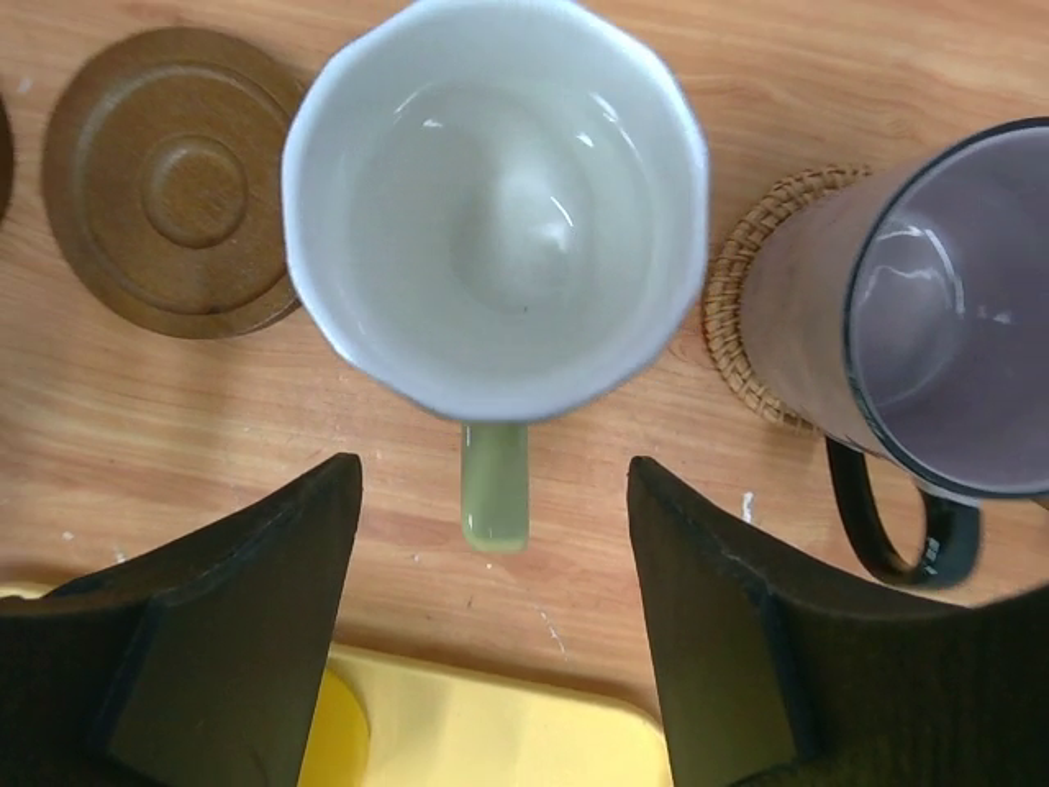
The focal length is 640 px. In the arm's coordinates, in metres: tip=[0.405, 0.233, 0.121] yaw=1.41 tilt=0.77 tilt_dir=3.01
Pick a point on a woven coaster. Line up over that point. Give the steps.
Woven coaster: pixel (799, 189)
Where the gripper would land: (492, 472)
Error right in the image ≈ 0.105 m
Error up in the image ≈ 0.085 m
Image right, in the arm's axes = (cos(yaw), sin(yaw)) = (cos(1.41), sin(1.41)) = (0.160, 0.987)
Image up, in the arm's axes = (-sin(yaw), cos(yaw)) = (-0.987, 0.160)
Move = error right × image right + error up × image up = 0.105 × (0.160, 0.987) + 0.085 × (-0.987, 0.160) = (-0.067, 0.117) m
Goal = tip + move = (0.405, 0.233) + (-0.067, 0.117) = (0.338, 0.350) m
Distance to move = √((-0.067)² + 0.117²) = 0.135 m
Lined up already (within 0.02 m)? 0.135 ≥ 0.02, so no
